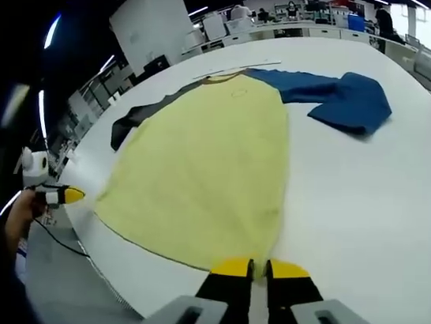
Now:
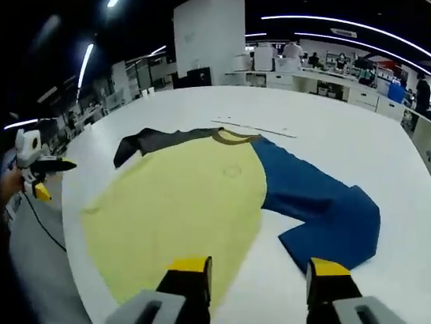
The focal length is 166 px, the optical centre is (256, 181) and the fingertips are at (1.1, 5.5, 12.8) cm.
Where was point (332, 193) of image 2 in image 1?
[333, 82]
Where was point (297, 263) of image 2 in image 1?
[335, 127]
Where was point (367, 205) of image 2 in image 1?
[366, 80]
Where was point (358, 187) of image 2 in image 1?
[352, 72]
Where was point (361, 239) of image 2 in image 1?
[374, 101]
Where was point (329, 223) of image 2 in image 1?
[342, 97]
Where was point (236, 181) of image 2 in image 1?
[246, 97]
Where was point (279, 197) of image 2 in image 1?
[291, 91]
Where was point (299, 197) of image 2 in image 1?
[307, 87]
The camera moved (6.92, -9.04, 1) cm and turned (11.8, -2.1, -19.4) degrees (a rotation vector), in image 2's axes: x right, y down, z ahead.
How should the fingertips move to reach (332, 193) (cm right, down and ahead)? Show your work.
Match in image 1: (333, 82)
Lens distortion: too large to triangulate
Depth by eye ≈ 25.1 cm
Right of the camera ≈ 12.3 cm
Down from the camera ≈ 1.8 cm
Offset = (right, down, depth) - fingertips = (12.3, 1.8, 25.1) - (1.1, 5.5, 12.8) = (11.2, -3.7, 12.3) cm
Would the fingertips close on that exact spot? no
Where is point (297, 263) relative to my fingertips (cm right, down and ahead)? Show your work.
Match in image 1: (335, 127)
Lens distortion: too large to triangulate
Depth by eye ≈ 17.8 cm
Right of the camera ≈ 4.9 cm
Down from the camera ≈ 9.8 cm
Offset = (right, down, depth) - fingertips = (4.9, 9.8, 17.8) - (1.1, 5.5, 12.8) = (3.8, 4.3, 5.0) cm
Would the fingertips close on that exact spot? no
